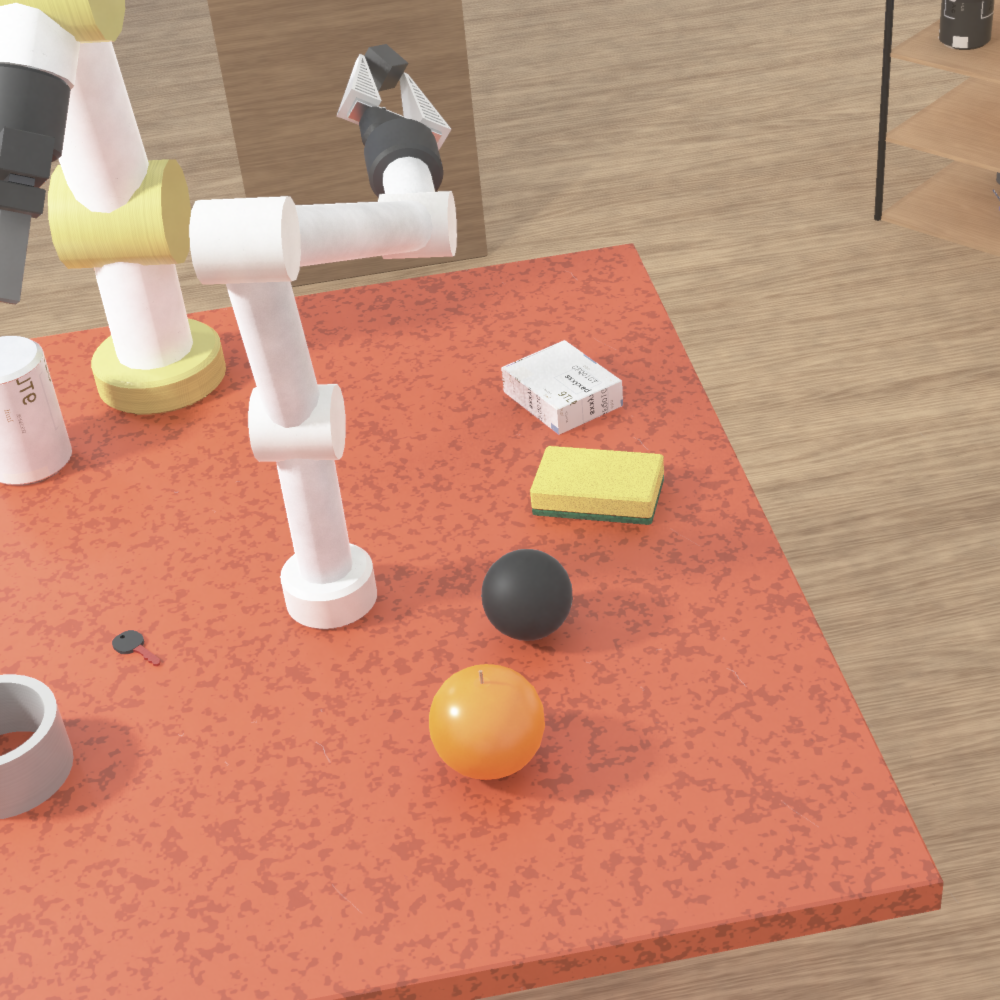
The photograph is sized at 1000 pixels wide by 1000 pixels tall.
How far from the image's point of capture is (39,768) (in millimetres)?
1134

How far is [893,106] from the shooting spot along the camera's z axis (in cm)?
328.2

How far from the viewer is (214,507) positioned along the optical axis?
4.591ft

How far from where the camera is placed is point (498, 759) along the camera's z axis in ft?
3.578

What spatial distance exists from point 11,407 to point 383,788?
50.1cm

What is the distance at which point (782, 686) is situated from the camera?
3.855ft

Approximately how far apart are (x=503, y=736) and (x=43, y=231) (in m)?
2.351

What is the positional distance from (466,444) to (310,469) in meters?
0.273

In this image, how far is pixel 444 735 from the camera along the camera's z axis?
1096 millimetres

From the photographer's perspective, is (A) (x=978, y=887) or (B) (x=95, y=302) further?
(B) (x=95, y=302)

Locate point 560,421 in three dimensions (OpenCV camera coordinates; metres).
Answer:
(0.051, -0.067, 1.432)

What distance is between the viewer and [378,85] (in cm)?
154.6

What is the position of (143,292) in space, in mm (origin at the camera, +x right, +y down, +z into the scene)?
(-311, -181, 1469)

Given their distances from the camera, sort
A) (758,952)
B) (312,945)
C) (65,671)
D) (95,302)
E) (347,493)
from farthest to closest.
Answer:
(95,302), (758,952), (347,493), (65,671), (312,945)

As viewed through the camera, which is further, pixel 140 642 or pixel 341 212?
pixel 140 642

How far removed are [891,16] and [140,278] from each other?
1668mm

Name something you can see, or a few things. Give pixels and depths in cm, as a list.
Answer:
- key (132, 645): 126.4 cm
- box (562, 387): 144.8 cm

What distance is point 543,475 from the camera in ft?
4.436
